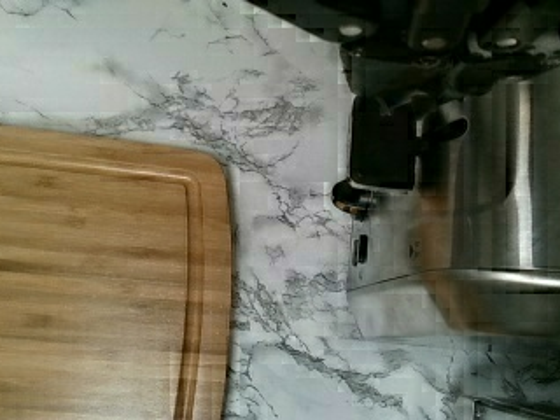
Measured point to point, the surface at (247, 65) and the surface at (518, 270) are 255 mm apart.
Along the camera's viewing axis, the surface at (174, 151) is 340 mm out.
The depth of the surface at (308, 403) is 333 mm.
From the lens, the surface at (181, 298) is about 323 mm away.
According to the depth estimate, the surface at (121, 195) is 333 mm from the camera.
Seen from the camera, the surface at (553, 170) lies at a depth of 176 mm.
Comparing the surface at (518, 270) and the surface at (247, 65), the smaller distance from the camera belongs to the surface at (518, 270).
